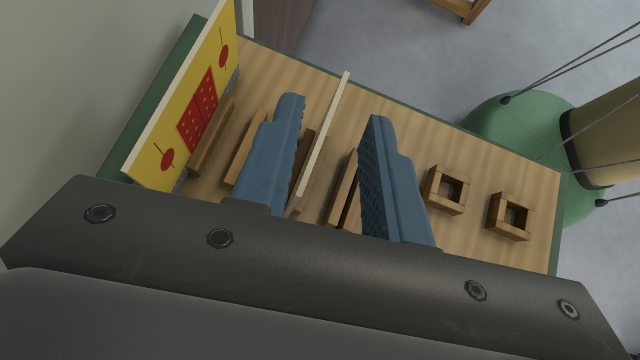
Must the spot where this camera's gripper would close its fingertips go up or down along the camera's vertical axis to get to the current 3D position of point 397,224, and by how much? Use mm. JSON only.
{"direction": "down", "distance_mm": 38}

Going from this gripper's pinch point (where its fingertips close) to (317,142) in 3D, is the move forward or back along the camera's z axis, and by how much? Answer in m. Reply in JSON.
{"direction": "forward", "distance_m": 0.068}

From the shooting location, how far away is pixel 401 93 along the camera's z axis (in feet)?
4.397

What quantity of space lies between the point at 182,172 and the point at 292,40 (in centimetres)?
99.3

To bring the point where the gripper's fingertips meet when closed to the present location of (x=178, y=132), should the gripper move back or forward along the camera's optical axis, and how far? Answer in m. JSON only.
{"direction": "forward", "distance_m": 0.094}

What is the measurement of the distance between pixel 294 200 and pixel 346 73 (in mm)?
97

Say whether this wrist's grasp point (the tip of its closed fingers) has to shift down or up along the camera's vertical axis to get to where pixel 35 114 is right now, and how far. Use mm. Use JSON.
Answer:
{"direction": "up", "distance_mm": 22}

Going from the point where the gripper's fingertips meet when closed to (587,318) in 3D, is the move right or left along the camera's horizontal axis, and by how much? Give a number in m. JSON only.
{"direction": "right", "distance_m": 0.049}

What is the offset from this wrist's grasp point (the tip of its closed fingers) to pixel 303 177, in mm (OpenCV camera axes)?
(-16, 24, 60)

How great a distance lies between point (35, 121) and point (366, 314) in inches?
11.52

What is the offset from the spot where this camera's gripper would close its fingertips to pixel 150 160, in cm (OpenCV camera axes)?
(-11.7, 1.3, 6.6)

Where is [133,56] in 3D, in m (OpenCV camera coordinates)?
(-0.182, -0.121, 0.324)

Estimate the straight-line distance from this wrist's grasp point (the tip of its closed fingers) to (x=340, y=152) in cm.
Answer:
19.4

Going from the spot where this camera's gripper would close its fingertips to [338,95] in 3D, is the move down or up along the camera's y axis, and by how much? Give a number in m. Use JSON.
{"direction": "up", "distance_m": 0.033}

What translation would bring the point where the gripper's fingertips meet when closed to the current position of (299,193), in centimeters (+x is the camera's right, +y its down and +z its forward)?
(-1.9, 3.4, 5.7)

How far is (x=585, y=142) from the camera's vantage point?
3.510 feet

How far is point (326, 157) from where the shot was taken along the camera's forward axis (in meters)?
0.340

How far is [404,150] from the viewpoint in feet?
1.173

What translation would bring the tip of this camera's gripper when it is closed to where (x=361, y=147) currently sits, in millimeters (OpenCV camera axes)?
(13, 11, -2)

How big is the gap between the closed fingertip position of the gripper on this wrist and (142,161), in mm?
130
